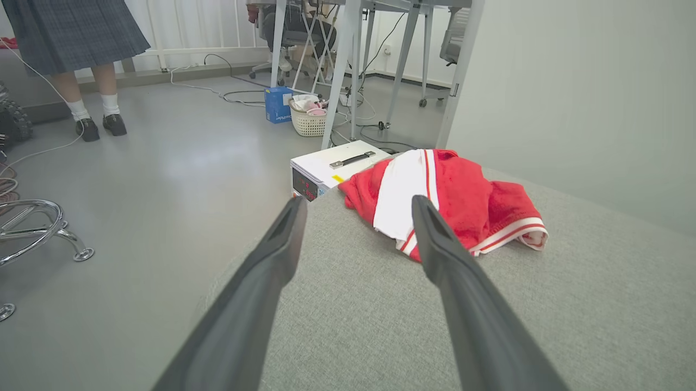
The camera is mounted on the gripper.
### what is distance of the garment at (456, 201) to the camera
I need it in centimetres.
30.7

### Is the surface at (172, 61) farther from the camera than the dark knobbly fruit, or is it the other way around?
Dark knobbly fruit not visible.

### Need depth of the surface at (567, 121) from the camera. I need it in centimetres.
58.8

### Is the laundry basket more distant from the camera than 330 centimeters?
No.

